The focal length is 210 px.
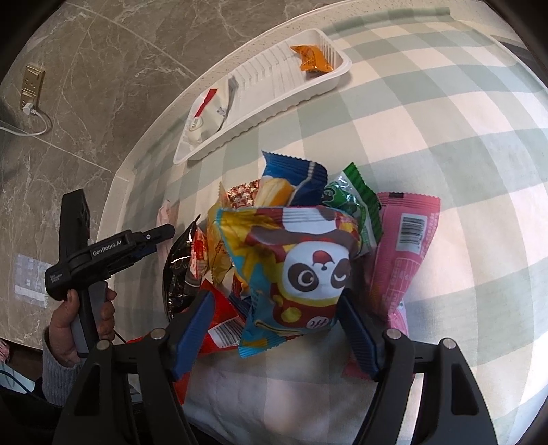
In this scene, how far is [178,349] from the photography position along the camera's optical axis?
65mm

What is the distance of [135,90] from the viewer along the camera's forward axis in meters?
0.294

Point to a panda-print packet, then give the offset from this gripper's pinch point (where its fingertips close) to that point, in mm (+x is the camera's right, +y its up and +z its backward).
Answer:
(301, 270), offset (10, 22, 43)

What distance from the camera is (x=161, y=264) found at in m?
0.272

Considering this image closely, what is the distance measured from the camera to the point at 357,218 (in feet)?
0.398

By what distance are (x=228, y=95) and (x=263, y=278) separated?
324mm

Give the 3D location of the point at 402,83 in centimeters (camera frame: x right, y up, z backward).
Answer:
(13.0, 15.5, -13.9)

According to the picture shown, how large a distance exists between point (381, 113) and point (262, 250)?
6.59 inches

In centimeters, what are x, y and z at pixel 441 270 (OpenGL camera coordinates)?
(10.5, -2.1, -10.0)

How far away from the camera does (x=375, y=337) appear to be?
6.9cm

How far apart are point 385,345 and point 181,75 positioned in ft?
1.603

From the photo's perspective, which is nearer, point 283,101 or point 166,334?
point 166,334

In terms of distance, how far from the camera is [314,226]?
89mm

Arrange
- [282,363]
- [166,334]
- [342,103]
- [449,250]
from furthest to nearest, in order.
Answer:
[342,103]
[282,363]
[449,250]
[166,334]

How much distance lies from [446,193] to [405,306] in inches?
3.26

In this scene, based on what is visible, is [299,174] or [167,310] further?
[167,310]

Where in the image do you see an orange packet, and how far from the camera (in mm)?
[313,58], 181 mm

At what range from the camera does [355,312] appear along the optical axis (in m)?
0.086

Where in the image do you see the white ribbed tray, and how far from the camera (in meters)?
[274,99], 0.188 meters

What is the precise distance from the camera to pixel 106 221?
19.41 inches
